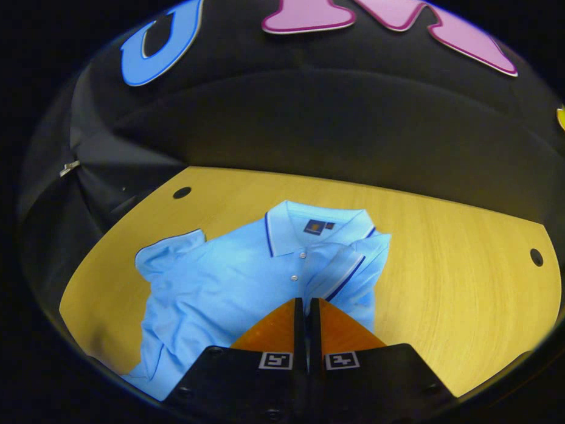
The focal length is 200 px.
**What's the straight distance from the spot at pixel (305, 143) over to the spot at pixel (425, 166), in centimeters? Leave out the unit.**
22.0

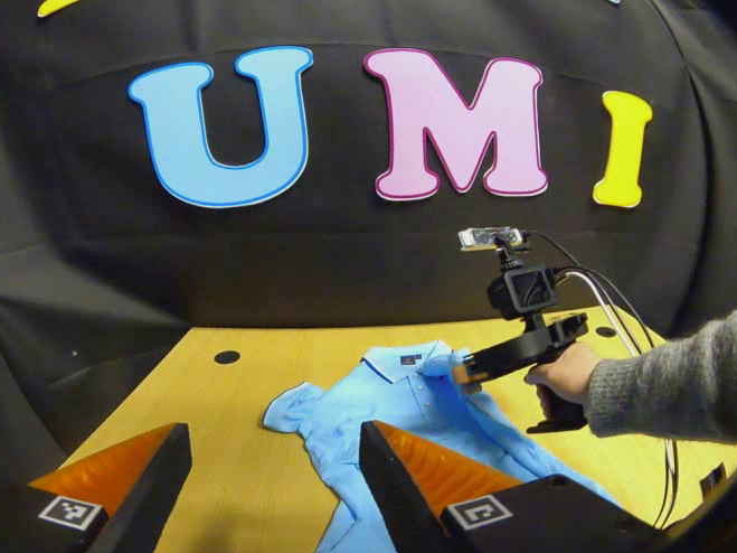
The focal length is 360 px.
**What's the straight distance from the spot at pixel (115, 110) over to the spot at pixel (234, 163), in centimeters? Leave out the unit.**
27.3

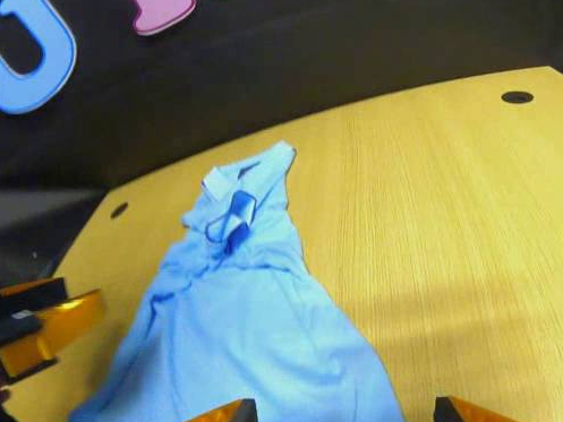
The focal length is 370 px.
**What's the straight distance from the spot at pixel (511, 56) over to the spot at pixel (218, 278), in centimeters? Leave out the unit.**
66.9

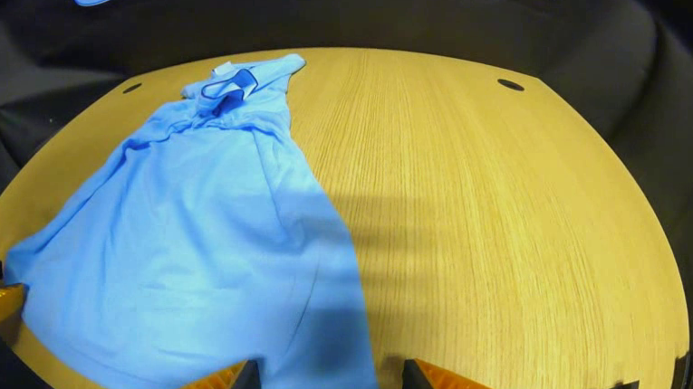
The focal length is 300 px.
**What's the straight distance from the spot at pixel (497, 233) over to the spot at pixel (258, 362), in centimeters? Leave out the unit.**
18.9

